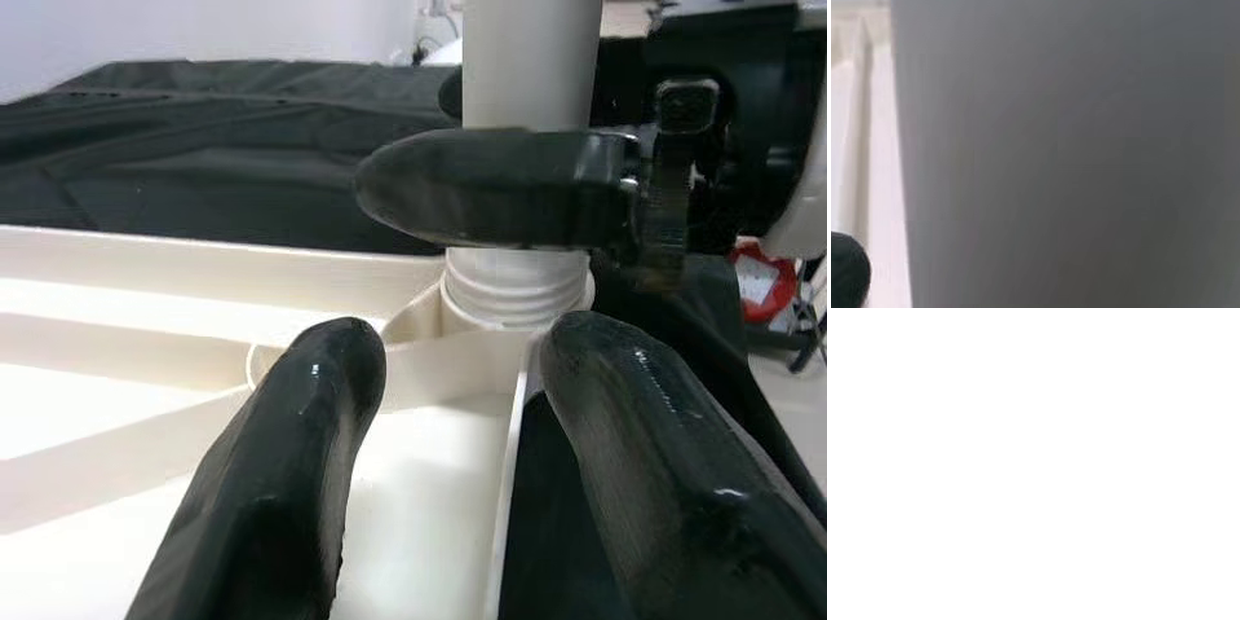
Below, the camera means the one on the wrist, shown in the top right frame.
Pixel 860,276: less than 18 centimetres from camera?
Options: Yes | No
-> Yes
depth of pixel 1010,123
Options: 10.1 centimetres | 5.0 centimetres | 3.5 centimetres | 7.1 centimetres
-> 5.0 centimetres
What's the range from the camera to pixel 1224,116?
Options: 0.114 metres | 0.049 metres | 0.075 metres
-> 0.049 metres
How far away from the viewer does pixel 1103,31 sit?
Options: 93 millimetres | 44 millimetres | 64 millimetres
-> 44 millimetres
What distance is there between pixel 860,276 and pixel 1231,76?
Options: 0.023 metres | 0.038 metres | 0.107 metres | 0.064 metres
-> 0.064 metres
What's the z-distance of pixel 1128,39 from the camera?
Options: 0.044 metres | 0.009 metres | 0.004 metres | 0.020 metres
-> 0.044 metres
